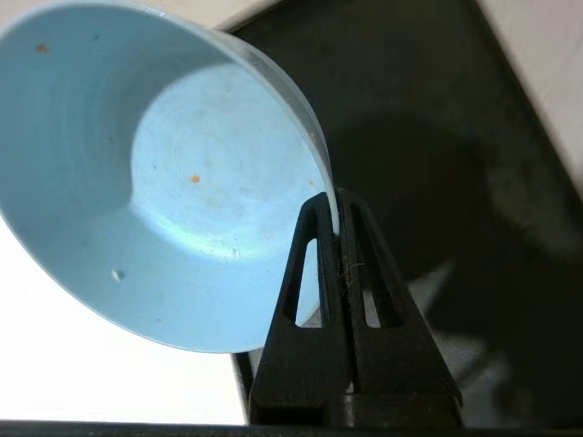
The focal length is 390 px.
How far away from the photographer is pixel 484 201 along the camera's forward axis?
24.7cm

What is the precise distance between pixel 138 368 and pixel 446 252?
0.262 m

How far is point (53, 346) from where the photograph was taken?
36.5 centimetres

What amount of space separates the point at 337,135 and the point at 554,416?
0.225 metres

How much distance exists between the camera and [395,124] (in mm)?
280

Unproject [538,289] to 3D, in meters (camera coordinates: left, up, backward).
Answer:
(-0.147, -0.042, -0.226)

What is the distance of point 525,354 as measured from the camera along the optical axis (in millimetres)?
223

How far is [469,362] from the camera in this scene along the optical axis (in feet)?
0.764

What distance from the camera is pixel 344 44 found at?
1.012 feet

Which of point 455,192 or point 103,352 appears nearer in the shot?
point 455,192

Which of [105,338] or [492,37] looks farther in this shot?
[105,338]

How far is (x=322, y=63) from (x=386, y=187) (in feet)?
0.388

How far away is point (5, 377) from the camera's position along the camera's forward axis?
38.0cm

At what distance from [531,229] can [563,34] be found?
0.134 m

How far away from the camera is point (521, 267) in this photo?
0.232 meters

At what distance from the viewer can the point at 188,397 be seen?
302 mm

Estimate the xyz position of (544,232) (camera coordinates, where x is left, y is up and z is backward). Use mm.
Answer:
(-153, -8, -230)

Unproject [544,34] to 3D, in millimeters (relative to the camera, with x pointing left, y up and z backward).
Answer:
(-170, 124, -255)

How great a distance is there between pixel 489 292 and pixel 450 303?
2.4 cm

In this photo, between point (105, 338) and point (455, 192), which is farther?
point (105, 338)

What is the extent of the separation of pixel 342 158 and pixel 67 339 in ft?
0.983
